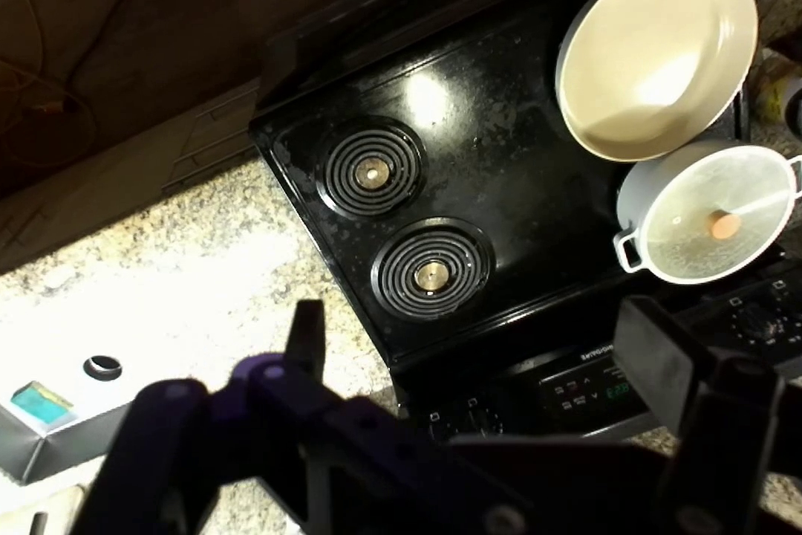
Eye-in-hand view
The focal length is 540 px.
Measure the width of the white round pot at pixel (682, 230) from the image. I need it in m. About 0.26 m, judging by the image.
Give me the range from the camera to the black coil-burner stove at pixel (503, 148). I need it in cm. The depth is 87 cm.
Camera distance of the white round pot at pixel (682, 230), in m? It's roughly 0.93 m from the lens.
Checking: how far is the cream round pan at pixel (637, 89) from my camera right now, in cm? 85 cm, roughly.
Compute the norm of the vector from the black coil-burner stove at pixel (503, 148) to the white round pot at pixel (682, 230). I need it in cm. Close to 35 cm.
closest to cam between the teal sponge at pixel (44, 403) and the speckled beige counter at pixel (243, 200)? The speckled beige counter sits closer.
